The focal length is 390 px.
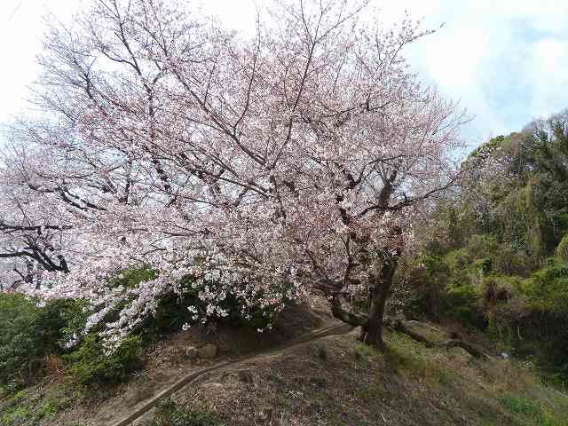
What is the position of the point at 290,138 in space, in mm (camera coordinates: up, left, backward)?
(878, -78, -4527)

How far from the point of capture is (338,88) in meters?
5.76

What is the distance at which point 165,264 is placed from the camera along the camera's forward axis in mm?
4195

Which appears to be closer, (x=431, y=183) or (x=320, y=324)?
(x=431, y=183)

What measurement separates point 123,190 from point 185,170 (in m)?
1.52

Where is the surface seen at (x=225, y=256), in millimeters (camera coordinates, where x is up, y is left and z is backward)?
(-483, 639, -4254)

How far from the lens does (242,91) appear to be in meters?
4.91

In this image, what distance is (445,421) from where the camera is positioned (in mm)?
4855

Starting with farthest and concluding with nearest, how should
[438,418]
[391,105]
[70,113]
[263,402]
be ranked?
[70,113] > [391,105] > [438,418] > [263,402]

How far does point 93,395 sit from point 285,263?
266cm

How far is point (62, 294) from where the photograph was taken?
4113 millimetres

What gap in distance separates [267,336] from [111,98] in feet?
13.6

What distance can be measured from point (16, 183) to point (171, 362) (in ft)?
17.7

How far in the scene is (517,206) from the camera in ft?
42.0

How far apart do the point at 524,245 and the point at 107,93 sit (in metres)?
12.7

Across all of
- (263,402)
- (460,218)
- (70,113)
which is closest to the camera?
(263,402)

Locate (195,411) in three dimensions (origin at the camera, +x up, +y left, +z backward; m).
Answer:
(-1.90, 0.85, -3.71)

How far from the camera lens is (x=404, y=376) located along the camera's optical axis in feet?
19.0

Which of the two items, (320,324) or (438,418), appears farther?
(320,324)

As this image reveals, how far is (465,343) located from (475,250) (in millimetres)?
5329

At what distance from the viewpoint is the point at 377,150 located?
15.5ft

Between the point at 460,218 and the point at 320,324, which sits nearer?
the point at 320,324

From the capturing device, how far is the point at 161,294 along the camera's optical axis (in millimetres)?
4848
